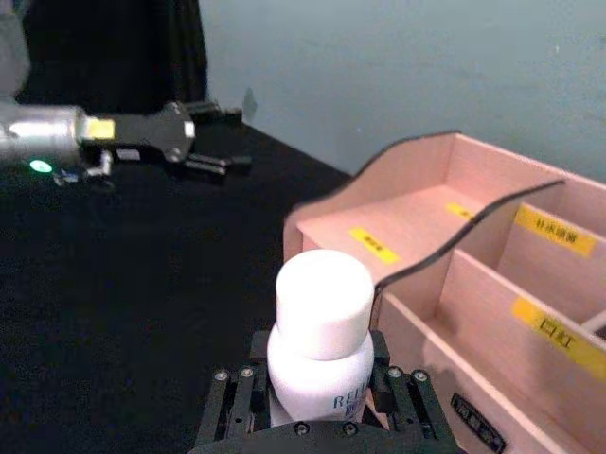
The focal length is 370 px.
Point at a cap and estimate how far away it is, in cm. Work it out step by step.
Pixel: (325, 288)
Opposite edges: (325, 250), (325, 359)
Size in the image = 359 - 250 = 109 px
Real size ~ 3.8 cm
Distance from the camera = focal length * real size / size in the image = 370 * 3.8 / 109 = 12.9 cm
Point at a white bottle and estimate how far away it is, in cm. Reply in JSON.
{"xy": [320, 352], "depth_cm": 12.3}
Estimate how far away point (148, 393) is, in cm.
26.6
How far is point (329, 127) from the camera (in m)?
0.619
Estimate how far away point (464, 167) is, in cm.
35.5
